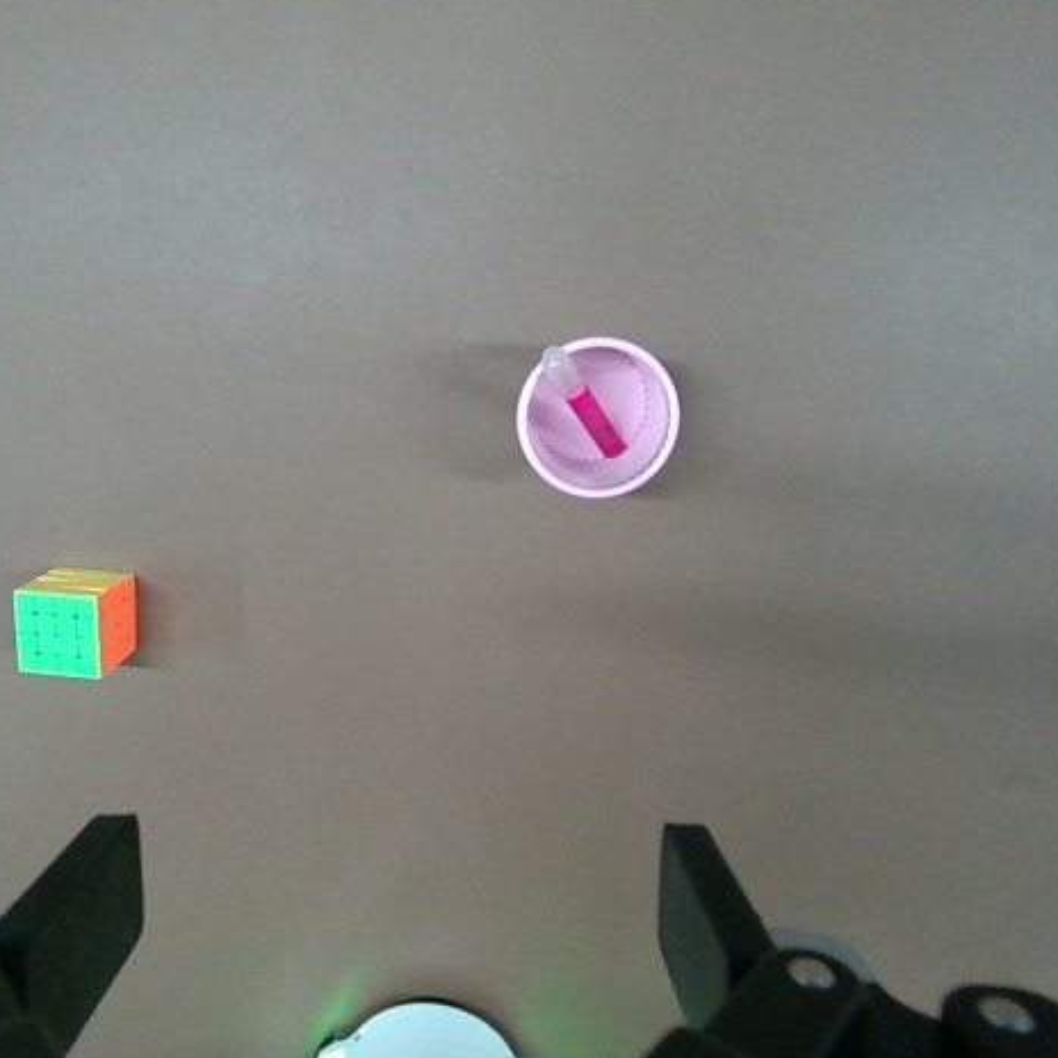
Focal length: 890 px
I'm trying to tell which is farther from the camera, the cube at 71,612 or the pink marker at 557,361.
cube
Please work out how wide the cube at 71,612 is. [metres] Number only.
0.077
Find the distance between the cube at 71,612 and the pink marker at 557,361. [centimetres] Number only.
36.3
